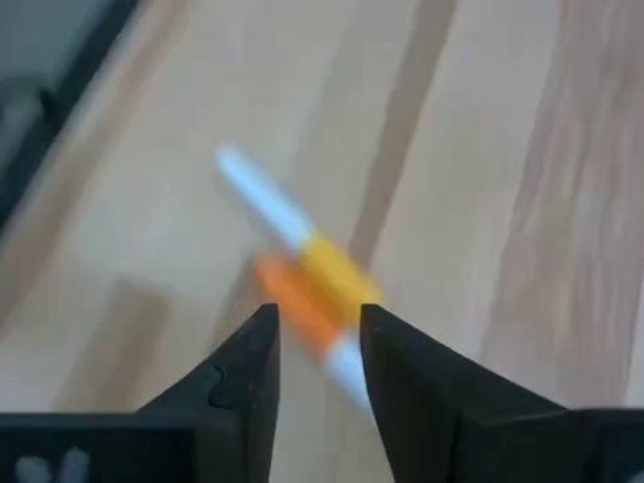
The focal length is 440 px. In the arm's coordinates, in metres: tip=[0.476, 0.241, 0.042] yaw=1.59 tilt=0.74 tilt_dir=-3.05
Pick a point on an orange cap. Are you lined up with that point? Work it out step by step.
Orange cap: at (307, 310)
Going straight down, the gripper lands at: (317, 341)
Gap right in the image ≈ -0.003 m
Gap up in the image ≈ 0.011 m
Image right, in the arm's axes = (cos(yaw), sin(yaw)) = (cos(1.59), sin(1.59)) = (-0.019, 1.000)
Image up, in the arm's axes = (-sin(yaw), cos(yaw)) = (-1.000, -0.019)
Move = gap right · image right + gap up · image up = -0.003 · (-0.019, 1.000) + 0.011 · (-1.000, -0.019) = (-0.011, -0.003) m
Goal = tip + move = (0.476, 0.241) + (-0.011, -0.003) = (0.465, 0.238) m
Length of the move = √((-0.011)² + (-0.003)²) = 0.011 m
Lined up (within 0.02 m)? 0.011 < 0.02, so yes
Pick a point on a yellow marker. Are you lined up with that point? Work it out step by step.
Yellow marker: at (334, 273)
Going straight down, the gripper lands at: (317, 341)
Gap right in the image ≈ 0.006 m
Gap up in the image ≈ 0.024 m
Image right, in the arm's axes = (cos(yaw), sin(yaw)) = (cos(1.59), sin(1.59)) = (-0.019, 1.000)
Image up, in the arm's axes = (-sin(yaw), cos(yaw)) = (-1.000, -0.019)
Move = gap right · image right + gap up · image up = 0.006 · (-0.019, 1.000) + 0.024 · (-1.000, -0.019) = (-0.024, 0.006) m
Goal = tip + move = (0.476, 0.241) + (-0.024, 0.006) = (0.452, 0.247) m
Length of the move = √((-0.024)² + 0.006²) = 0.025 m
Lined up (within 0.02 m)? 0.025 ≥ 0.02, so no
